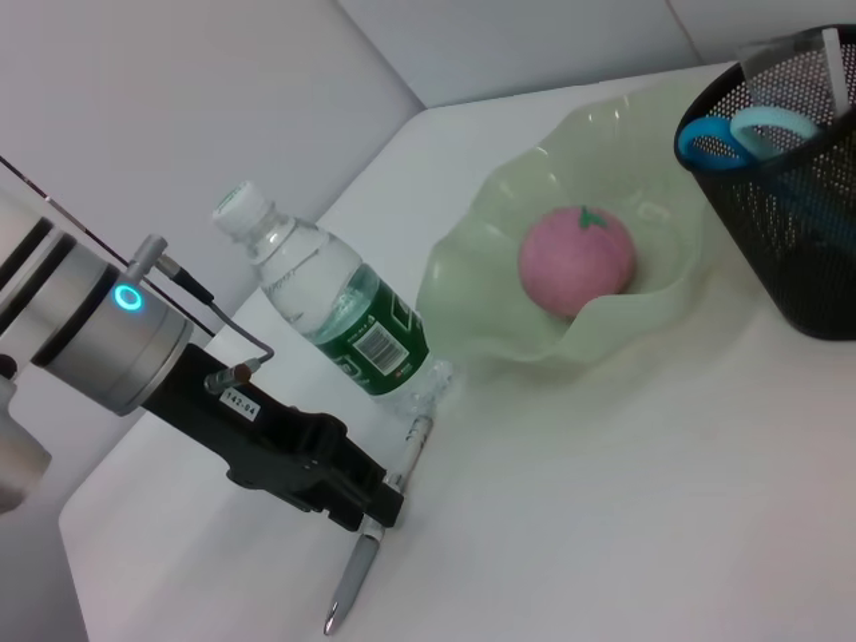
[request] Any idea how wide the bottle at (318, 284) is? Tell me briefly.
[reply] It's about 5.7 centimetres across.
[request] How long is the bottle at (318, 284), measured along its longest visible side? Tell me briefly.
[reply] I'd put the bottle at (318, 284) at 17.9 centimetres.
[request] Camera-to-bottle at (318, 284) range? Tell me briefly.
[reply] 46.7 centimetres from the camera.
